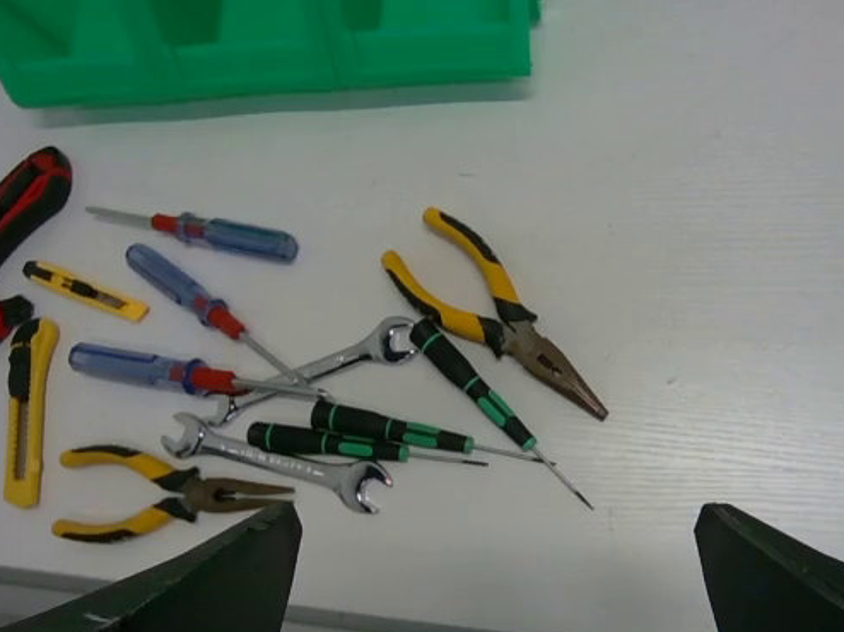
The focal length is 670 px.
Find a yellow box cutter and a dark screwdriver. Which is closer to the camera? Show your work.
Yellow box cutter: at (35, 340), depth ≈ 44.8 cm
Dark screwdriver: at (451, 364), depth ≈ 38.6 cm
Depths: 38.6 < 44.8
Closer to the camera: dark screwdriver
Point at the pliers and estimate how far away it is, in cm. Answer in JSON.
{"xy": [513, 335], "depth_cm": 38.4}
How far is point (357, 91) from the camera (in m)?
0.440
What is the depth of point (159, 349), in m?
0.439
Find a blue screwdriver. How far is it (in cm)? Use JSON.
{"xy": [240, 238], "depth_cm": 42.6}
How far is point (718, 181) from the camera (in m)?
0.387
